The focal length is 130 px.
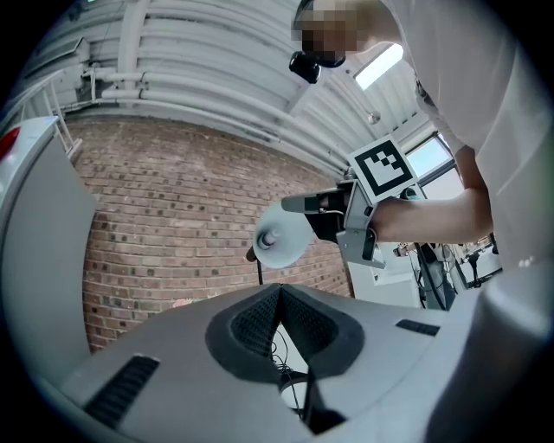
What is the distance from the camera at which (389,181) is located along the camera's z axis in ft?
0.374

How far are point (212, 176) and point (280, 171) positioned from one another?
2.557 feet

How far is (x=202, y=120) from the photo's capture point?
1.103 meters

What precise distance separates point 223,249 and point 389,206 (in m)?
0.857

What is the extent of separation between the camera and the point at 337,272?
1287 millimetres

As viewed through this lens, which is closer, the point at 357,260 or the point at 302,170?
the point at 357,260

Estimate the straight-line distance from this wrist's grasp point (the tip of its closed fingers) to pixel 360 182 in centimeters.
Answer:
12.4

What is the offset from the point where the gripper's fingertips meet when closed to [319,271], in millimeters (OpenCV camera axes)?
(381, 443, 1051)

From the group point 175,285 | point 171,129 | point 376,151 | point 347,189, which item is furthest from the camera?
point 171,129

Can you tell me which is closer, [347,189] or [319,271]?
[347,189]

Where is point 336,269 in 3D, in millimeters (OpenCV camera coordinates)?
(620, 547, 1296)

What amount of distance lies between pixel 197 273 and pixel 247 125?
1.463 meters

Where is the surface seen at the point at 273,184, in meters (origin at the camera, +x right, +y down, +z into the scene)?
(-0.058, -0.353, 1.314)

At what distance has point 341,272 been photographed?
1.320 meters

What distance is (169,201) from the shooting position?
28.02 inches

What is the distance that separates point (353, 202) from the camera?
13.5 centimetres

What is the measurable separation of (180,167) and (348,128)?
8.029 ft

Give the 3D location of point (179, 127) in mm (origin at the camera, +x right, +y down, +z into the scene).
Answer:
(-993, -919, 964)

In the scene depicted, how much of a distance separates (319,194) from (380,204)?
0.264 feet

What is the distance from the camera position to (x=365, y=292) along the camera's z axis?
3.614 ft

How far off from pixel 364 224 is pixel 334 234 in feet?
0.266

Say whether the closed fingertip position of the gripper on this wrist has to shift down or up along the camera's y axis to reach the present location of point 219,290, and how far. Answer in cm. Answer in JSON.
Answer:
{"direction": "down", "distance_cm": 37.0}

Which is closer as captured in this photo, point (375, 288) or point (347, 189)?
point (347, 189)

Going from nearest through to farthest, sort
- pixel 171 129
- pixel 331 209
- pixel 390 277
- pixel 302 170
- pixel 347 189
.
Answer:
pixel 347 189
pixel 331 209
pixel 171 129
pixel 390 277
pixel 302 170

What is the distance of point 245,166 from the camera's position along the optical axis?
1213 millimetres

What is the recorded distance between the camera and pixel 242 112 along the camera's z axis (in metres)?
1.101

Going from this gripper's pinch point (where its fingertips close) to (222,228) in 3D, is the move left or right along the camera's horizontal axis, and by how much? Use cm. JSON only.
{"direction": "left", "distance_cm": 39.0}
